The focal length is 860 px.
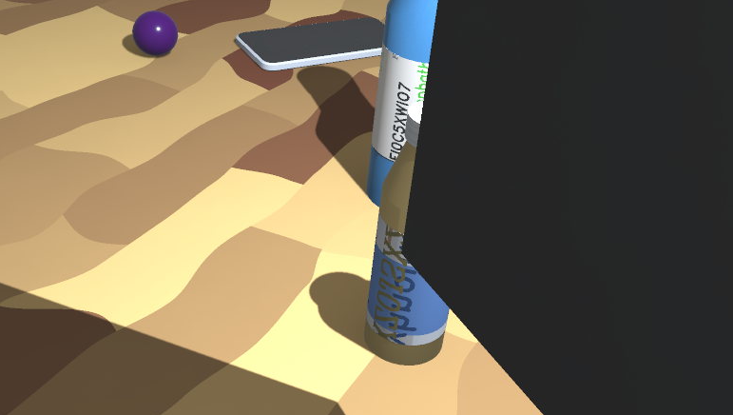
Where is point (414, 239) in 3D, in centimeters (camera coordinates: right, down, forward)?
(2.0, 1.4, 36.5)

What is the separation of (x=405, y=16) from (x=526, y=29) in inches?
10.37

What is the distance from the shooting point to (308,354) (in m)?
0.475

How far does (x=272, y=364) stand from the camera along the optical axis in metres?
0.466

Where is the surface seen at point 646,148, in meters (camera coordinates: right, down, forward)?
(0.077, -0.016, 0.237)

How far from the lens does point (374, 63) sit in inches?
31.92

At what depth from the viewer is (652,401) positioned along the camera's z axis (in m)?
0.254

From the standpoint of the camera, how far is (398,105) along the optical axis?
0.557 m

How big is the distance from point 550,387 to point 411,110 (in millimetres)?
166

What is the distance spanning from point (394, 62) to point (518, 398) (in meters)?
0.222

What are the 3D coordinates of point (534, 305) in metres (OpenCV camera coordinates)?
(0.058, 0.034, 0.297)

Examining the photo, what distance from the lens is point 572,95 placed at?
0.259 metres

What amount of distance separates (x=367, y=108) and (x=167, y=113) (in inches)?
6.51

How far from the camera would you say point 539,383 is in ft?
0.995

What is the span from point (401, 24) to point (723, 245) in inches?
13.45

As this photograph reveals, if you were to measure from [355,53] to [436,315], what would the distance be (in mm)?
405

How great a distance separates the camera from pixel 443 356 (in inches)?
19.06

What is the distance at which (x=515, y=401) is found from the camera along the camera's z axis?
460 mm
